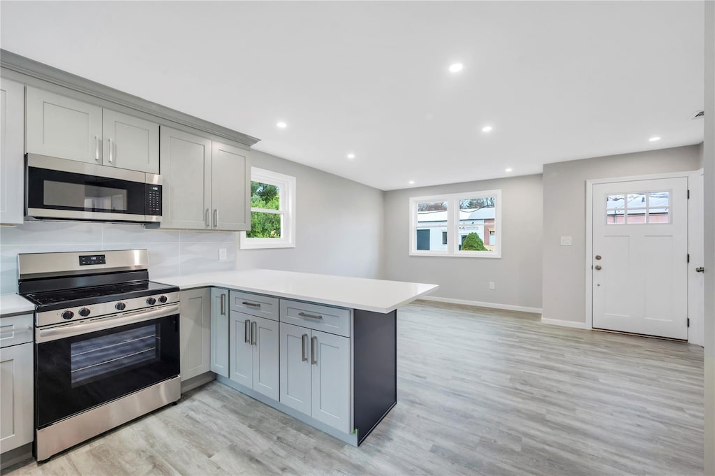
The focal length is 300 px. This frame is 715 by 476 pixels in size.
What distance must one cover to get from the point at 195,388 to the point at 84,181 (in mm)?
1857

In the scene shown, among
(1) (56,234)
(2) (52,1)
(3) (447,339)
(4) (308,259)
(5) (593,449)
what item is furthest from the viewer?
(4) (308,259)

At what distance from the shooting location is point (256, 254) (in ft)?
12.8

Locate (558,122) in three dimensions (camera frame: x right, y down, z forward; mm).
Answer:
(1974, -1129, 2982)

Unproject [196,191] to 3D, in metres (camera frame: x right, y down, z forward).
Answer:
(-1.55, -0.44, 2.93)

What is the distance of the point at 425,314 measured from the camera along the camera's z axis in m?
5.16

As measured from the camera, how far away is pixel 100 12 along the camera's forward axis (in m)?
1.60

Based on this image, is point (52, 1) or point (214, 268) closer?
point (52, 1)

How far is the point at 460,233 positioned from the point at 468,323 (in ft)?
6.89

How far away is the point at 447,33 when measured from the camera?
5.73 ft

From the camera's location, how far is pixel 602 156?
421cm

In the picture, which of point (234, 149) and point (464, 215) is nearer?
point (234, 149)

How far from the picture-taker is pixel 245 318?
95.7 inches

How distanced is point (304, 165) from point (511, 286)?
4180mm

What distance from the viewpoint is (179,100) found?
2.52 metres

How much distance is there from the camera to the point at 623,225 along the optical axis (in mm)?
4105

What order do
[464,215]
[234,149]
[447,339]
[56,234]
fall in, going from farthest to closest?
1. [464,215]
2. [447,339]
3. [234,149]
4. [56,234]

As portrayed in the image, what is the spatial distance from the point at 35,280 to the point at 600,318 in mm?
6061

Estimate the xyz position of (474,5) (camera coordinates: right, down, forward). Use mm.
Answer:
(599, -1190, 1558)

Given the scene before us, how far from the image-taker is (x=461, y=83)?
7.43 ft

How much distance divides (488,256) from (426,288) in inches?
157

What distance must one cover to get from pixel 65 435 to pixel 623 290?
5.82 metres

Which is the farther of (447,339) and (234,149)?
(447,339)
